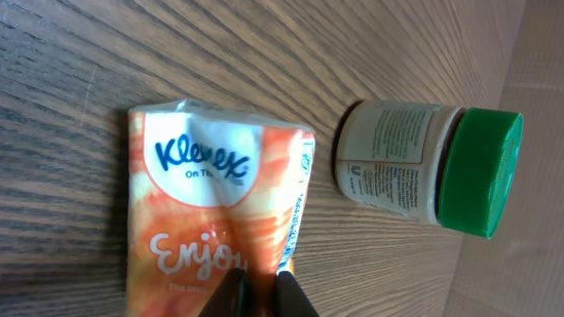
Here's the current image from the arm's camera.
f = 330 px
- distance camera the spot at x=148, y=102
In millimetres, please. No need to be exact. Digits only.
= 108
- distance camera the spot at x=497, y=280
In millimetres, please. No need to be exact. Digits only.
= 565
- distance camera the spot at x=137, y=127
In millimetres, please. No need to be exact. Digits only.
= 89
